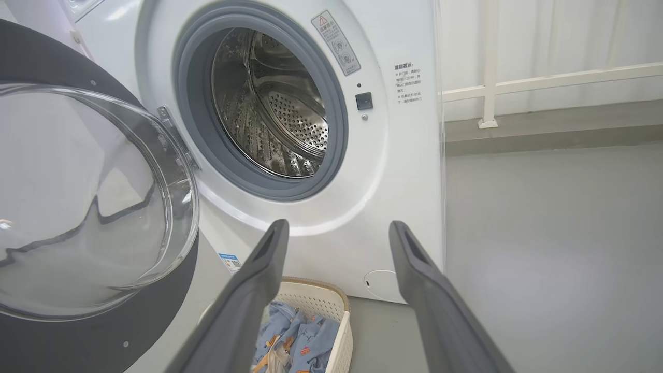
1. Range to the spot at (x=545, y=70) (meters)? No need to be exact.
0.88 meters
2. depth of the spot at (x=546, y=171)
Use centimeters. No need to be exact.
80 centimeters
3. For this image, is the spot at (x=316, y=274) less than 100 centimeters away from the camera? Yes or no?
yes
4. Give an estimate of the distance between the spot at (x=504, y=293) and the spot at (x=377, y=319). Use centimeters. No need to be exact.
26 centimeters
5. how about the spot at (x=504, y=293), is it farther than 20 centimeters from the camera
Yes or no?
yes
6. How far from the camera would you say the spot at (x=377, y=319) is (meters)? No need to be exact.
0.52 meters
